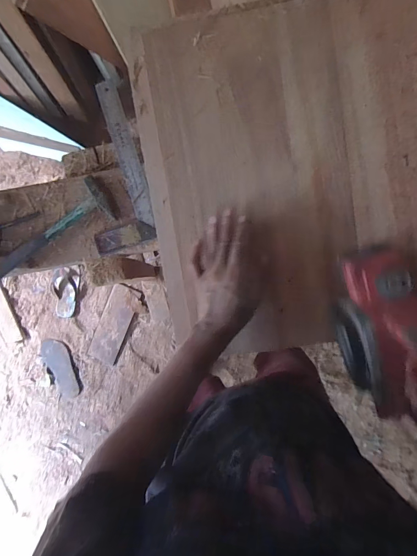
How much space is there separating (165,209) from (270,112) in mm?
220

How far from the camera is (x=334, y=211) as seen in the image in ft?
1.615

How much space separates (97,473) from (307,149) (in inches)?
20.30

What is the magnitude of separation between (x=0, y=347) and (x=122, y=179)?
1.114 meters

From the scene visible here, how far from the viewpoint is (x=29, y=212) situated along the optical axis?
23.44 inches

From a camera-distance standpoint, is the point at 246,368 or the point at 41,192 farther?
the point at 246,368

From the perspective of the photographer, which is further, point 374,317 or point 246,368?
point 246,368

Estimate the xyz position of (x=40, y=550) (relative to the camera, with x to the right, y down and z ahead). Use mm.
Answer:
(-161, 260, 304)

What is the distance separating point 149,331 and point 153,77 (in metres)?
1.018

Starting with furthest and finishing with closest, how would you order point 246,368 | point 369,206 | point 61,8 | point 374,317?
1. point 246,368
2. point 61,8
3. point 369,206
4. point 374,317

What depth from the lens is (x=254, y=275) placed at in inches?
18.25

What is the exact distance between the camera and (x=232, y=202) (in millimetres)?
503

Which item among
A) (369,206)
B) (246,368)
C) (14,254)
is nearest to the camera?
(369,206)

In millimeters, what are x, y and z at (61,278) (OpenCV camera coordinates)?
(-599, 3, 1296)

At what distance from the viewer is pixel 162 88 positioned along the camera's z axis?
1.610 feet

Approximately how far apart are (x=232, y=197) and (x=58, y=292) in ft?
3.459

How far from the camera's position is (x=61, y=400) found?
1332 mm

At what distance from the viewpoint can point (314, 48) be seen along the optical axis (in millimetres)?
468

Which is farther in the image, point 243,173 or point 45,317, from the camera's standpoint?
point 45,317

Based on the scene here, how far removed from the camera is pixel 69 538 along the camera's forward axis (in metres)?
0.321

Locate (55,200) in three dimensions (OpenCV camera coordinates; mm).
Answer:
(-289, -146, 599)

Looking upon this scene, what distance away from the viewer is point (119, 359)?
1.334 metres

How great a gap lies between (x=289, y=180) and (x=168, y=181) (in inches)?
7.50
